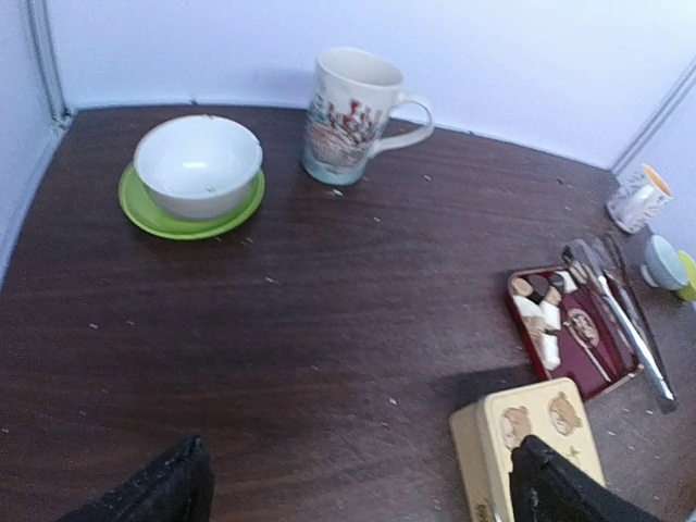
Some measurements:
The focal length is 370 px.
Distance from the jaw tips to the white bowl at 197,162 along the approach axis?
29 cm
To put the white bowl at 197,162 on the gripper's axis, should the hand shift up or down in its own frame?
up
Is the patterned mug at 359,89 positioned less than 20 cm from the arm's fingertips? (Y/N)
N
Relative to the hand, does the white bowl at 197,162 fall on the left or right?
left
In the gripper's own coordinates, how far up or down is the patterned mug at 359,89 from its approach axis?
up by 11 cm
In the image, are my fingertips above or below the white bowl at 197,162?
below
